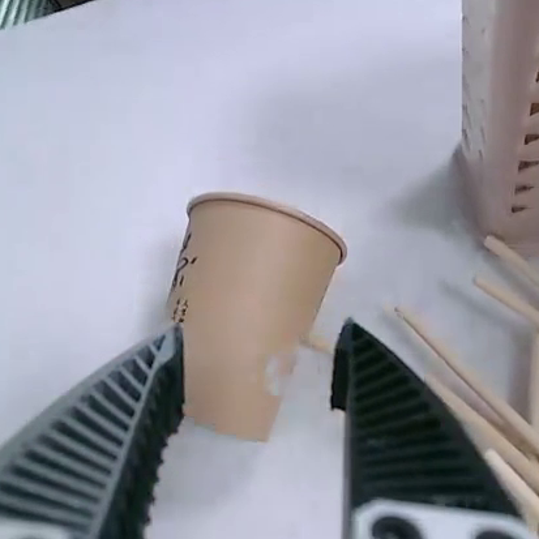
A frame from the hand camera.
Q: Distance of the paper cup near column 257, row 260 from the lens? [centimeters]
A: 22.4 centimeters
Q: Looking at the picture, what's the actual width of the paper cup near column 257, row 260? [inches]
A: 2.2 inches
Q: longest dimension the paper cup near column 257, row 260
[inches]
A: 3.4 inches
